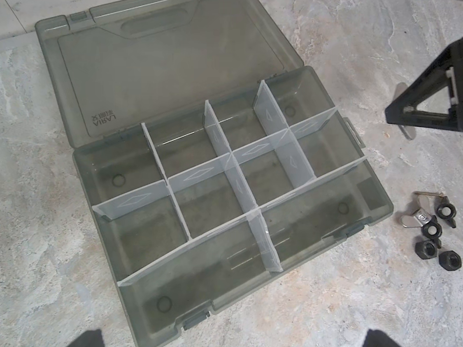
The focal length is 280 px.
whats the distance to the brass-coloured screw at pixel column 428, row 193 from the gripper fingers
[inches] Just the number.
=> 16
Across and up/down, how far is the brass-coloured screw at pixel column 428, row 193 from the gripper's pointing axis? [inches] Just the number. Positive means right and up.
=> [11, -4]
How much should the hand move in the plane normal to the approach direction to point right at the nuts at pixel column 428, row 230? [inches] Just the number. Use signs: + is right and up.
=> [10, -5]
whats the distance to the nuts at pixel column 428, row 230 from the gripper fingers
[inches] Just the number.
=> 15
